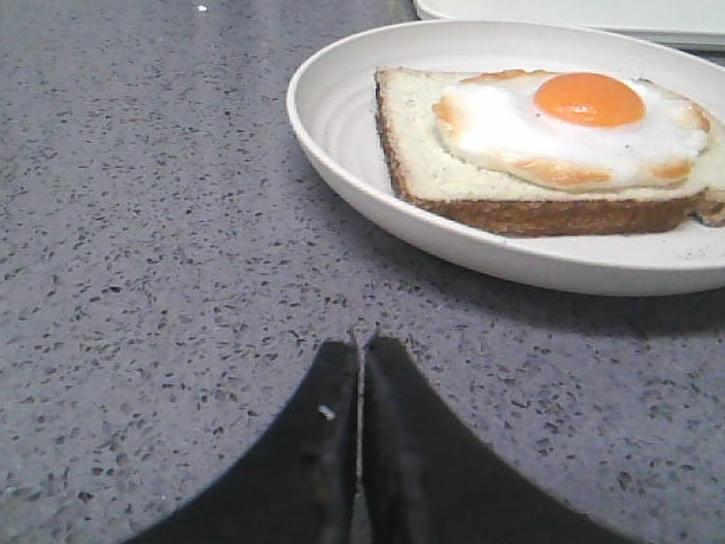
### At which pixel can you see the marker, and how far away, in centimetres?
This image doesn't seem to have a marker in it.

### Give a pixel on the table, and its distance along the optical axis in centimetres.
(93,228), 22.3 cm

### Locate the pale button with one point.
I can't tell, because I don't see any pale button.

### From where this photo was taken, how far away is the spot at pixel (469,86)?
around 26.6 cm

